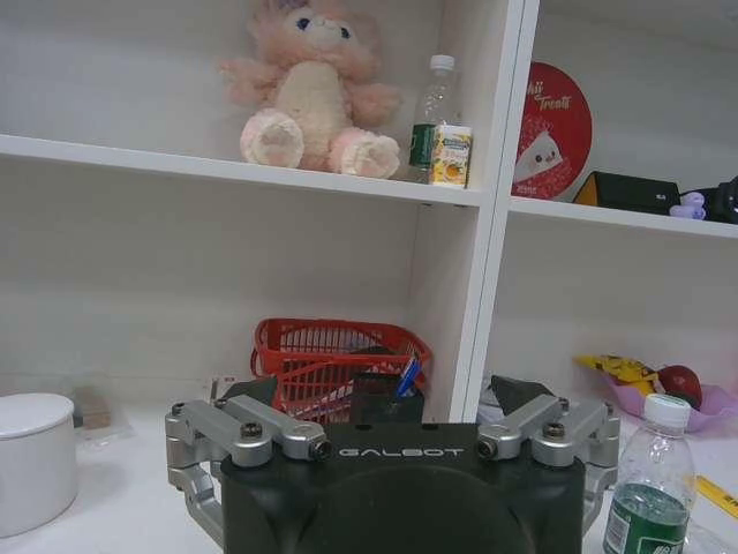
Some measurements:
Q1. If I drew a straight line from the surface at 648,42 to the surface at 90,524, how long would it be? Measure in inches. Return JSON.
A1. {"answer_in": 42.5}

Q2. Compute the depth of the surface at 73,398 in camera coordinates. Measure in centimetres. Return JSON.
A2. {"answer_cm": 60.8}

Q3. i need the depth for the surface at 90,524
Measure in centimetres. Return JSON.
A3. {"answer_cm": 41.5}

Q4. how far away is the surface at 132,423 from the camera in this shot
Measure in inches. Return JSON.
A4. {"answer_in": 23.6}

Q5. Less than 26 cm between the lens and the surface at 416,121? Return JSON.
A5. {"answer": false}

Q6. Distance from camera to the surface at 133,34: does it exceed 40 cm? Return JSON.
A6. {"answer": true}

